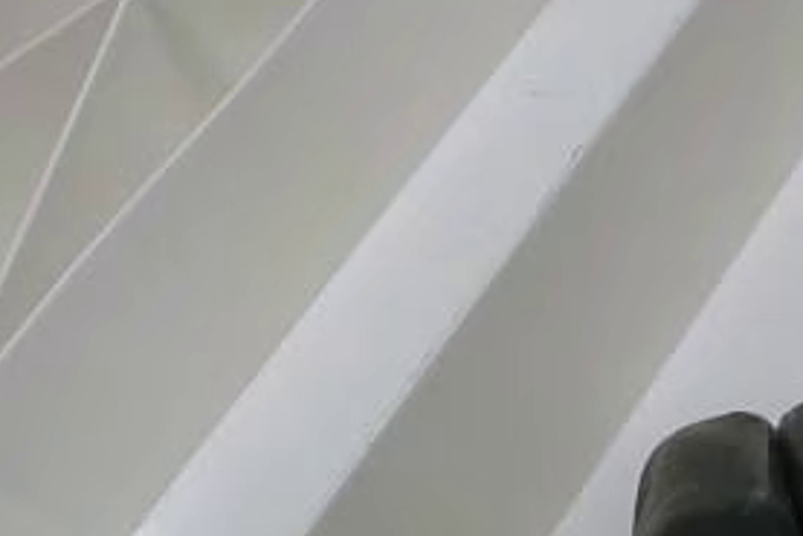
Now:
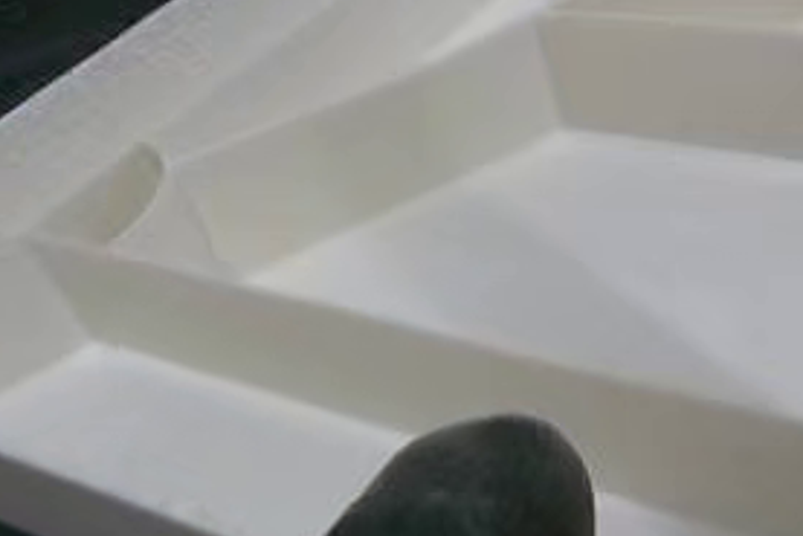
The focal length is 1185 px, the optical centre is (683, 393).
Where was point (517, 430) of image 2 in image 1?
on the gripper
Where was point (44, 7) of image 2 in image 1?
out of view
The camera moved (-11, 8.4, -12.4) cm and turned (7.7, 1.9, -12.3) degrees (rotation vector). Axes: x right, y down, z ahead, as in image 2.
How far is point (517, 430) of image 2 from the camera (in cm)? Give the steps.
Same point in image 1: it moves with the camera, so can't triangulate
Depth by eye ~ 9.2 cm
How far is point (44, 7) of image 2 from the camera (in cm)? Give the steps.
Same point in image 1: out of view, so can't triangulate
Depth by eye ~ 37.7 cm
